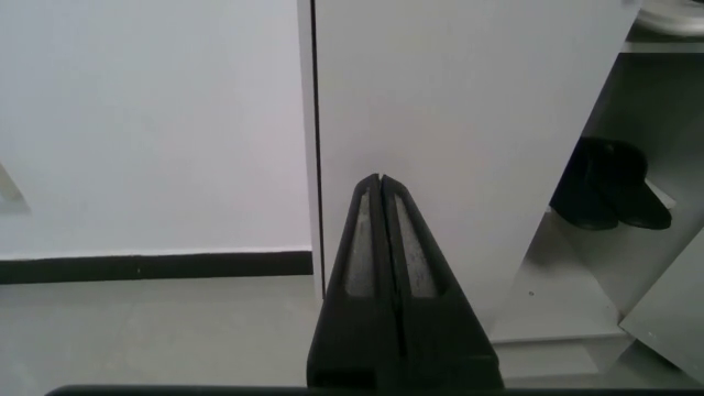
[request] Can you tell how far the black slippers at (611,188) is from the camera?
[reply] It's roughly 457 mm from the lens.
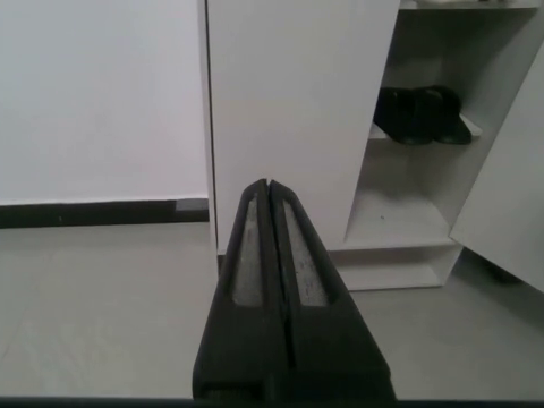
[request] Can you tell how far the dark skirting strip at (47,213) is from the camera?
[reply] It's roughly 851 mm from the lens.
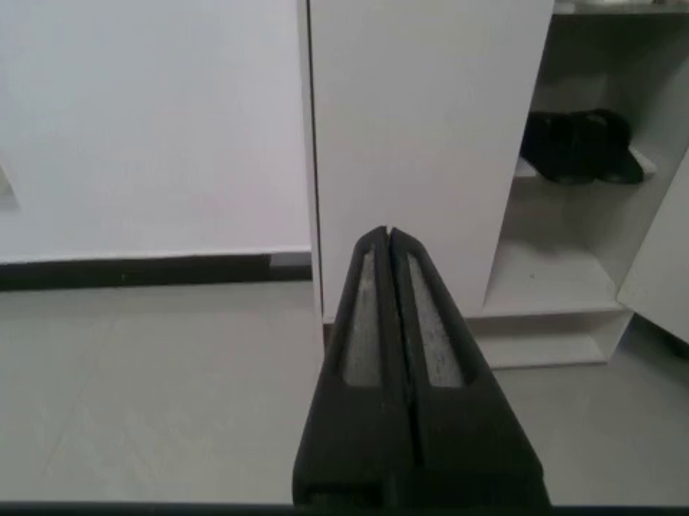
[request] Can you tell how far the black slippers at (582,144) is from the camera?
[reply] It's roughly 654 mm from the lens.
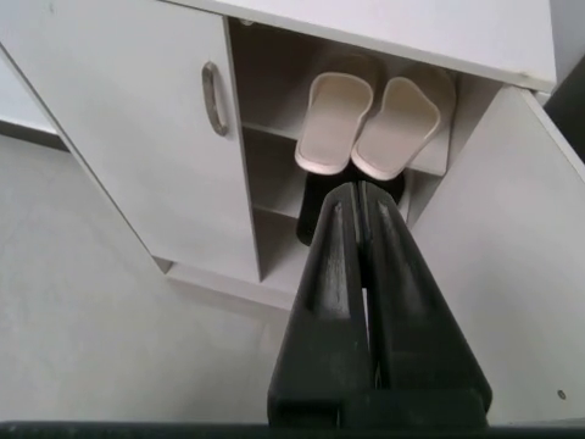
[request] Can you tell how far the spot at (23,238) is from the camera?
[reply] It's roughly 1098 mm from the lens.
